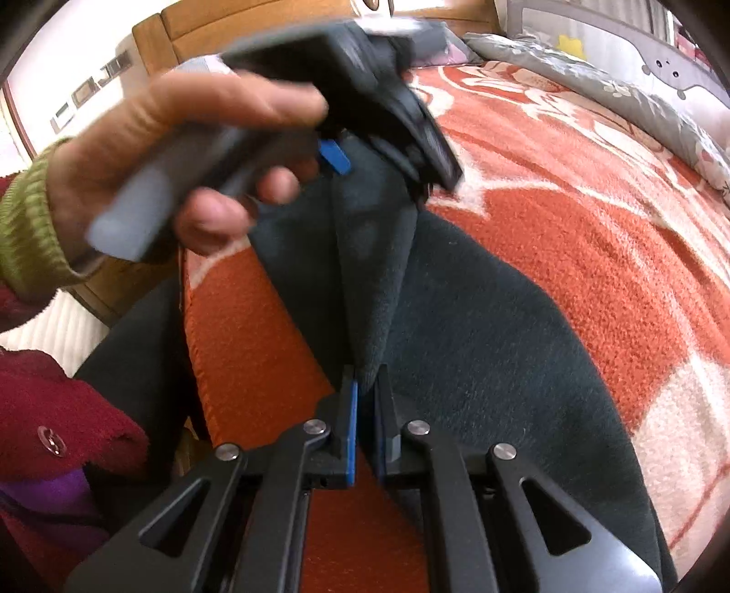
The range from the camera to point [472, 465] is 6.3 centimetres.
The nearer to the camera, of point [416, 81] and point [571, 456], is point [571, 456].
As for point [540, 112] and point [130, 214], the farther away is point [540, 112].
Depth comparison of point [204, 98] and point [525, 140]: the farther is point [525, 140].
